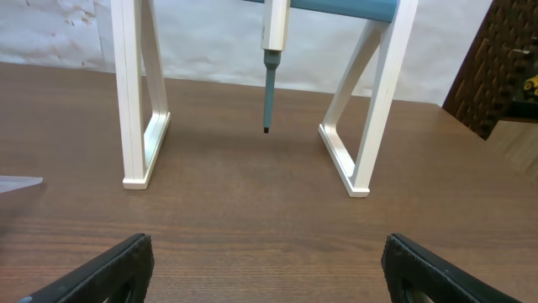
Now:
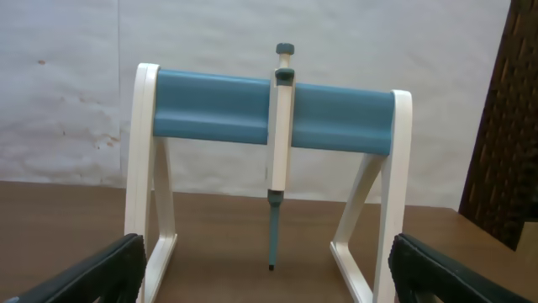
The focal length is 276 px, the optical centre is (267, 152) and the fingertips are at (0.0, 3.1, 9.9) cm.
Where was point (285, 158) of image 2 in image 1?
[284, 13]
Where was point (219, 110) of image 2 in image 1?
out of view
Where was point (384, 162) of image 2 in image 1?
[385, 33]
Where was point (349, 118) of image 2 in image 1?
out of view
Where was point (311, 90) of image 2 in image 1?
out of view
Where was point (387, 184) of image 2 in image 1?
[383, 58]
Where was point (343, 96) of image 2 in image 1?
out of view
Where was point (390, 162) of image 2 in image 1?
[391, 31]
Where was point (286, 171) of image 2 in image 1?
[284, 29]
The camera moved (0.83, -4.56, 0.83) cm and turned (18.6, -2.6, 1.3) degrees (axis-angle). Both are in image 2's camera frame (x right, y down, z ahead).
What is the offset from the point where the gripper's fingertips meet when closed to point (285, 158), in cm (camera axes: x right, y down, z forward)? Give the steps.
In image 1: (284, 13)
Lens distortion: small
Without the rotation = (284, 13) rotated by (-18.6, 2.6, -1.3) degrees = (293, 112)
Disparity in y = 112 - 158 = -46 px
Pixels from centre = 112 - 152 = -40 px
Depth = (focal length * move down - pixels from centre * move ahead) / disparity = (276 * (-4.56) - (-40) * 0.83) / (-46) = (-1258.56 - (-33.2)) / (-46) = -1225.36 / (-46) = 26.6 cm
Right of the camera = (x - centre x) * depth / focal length = (285 - 267) * 26.6 / 276 = 1.7 cm
Down from the camera = (y - centre y) * depth / focal length = (158 - 152) * 26.6 / 276 = 0.6 cm
From the fingertips = (right, down, depth) - fingertips = (1.7, 0.6, 26.6) - (0.0, 3.1, 9.9) = (1.7, -2.5, 16.7) cm
Would closing now pinch that exact spot? no
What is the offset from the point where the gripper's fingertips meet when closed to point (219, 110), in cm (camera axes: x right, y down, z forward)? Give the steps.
In image 1: out of view, so can't triangulate
Depth ~ 28.9 cm
Right of the camera = (x - centre x) * depth / focal length = (219 - 267) * 28.9 / 276 = -5.0 cm
Down from the camera = (y - centre y) * depth / focal length = (110 - 152) * 28.9 / 276 = -4.4 cm
From the fingertips = (right, down, depth) - fingertips = (-5.0, -4.4, 28.9) - (0.0, 3.1, 9.9) = (-5.0, -7.5, 19.0) cm
Would closing now pinch that exact spot? no
